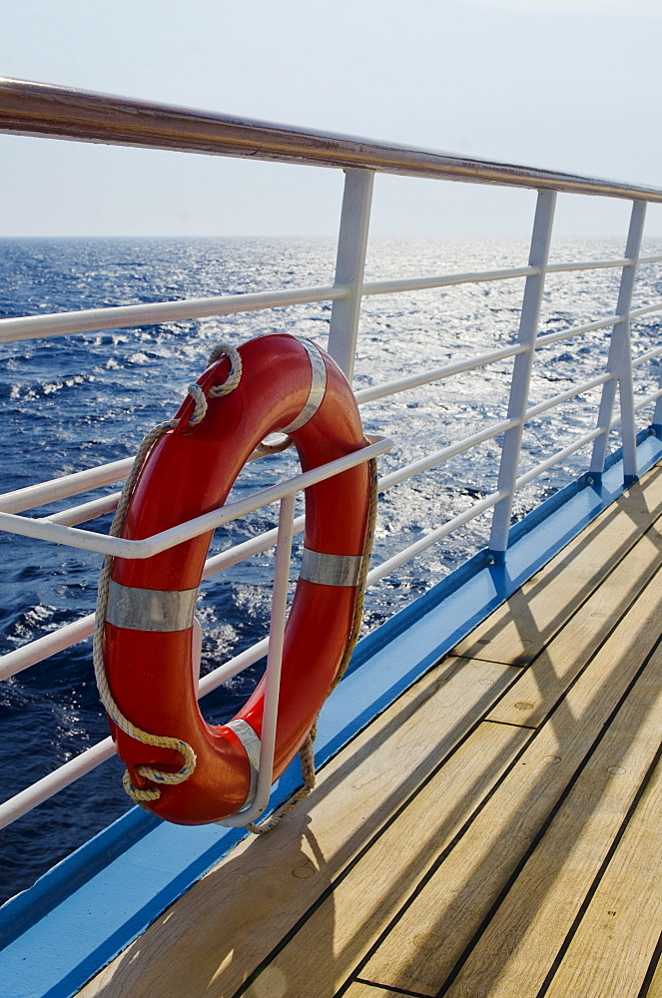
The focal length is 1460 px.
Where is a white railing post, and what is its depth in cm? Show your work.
Location: (522, 373)
Edge pixels: (495, 562), (549, 191)
Apparent size = √((549 - 495)² + (562 - 191)²) = 375 px
Real size ≈ 102.0 cm
Depth = focal length · real size / apparent size = 1460 · 102.0 / 375 = 397.1 cm
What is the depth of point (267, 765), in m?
2.520
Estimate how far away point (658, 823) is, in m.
2.720
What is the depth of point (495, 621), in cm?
372.1
